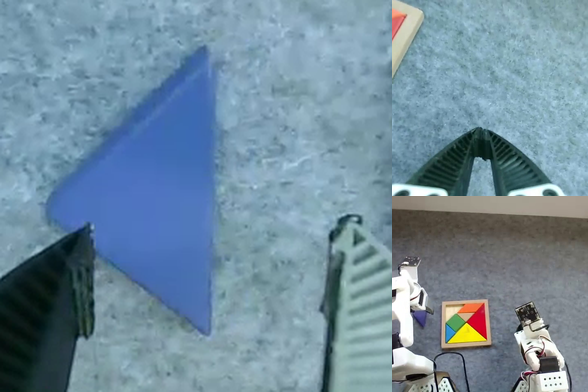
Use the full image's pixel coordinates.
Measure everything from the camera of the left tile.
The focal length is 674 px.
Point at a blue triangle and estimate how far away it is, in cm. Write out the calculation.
Pixel: (155, 188)
Endpoints: (53, 191), (213, 191)
Span in pixels = 213 - 53 = 160 px
Real span: about 3.3 cm
Depth = focal length * real span / span in pixels = 674 * 3.3 / 160 = 13.9 cm
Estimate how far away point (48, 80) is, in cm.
13.2
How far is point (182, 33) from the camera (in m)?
0.128
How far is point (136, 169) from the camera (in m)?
0.136
